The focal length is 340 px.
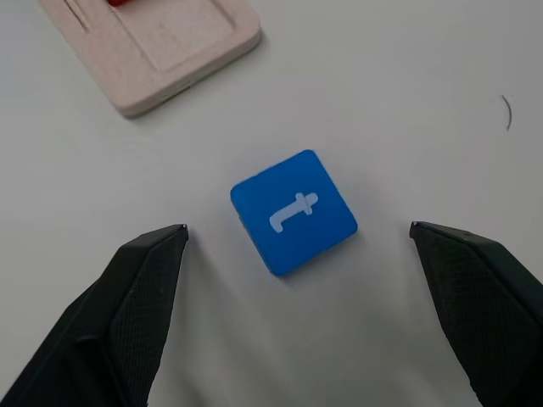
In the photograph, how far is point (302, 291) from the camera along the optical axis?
10.4 cm

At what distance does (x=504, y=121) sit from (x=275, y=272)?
0.346 feet

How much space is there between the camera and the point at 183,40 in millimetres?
116

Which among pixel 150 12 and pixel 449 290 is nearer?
pixel 449 290

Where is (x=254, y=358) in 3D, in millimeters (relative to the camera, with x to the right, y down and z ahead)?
(-4, 46, 99)

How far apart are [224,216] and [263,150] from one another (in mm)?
26

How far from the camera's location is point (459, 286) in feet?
0.256

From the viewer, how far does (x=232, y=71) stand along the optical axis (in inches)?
4.72

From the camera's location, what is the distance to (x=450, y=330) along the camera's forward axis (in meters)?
0.081

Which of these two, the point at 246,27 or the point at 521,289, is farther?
the point at 246,27

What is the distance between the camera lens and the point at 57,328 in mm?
59

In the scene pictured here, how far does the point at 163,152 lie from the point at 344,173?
0.061 m

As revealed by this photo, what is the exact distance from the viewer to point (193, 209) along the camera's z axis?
0.107m

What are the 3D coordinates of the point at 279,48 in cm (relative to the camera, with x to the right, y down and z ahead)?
(0.4, -5.7, 12.3)

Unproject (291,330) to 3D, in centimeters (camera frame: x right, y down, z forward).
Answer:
(0.7, 3.9, 10.1)

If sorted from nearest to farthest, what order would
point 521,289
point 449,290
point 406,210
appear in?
1. point 521,289
2. point 449,290
3. point 406,210

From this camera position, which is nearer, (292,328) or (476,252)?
(476,252)

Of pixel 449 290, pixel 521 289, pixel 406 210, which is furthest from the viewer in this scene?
pixel 406 210

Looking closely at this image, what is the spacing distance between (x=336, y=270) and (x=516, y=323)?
5.1 cm

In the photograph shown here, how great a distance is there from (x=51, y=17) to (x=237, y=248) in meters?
0.099

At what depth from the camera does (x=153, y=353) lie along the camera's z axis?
0.074m

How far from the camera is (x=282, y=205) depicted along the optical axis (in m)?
0.097
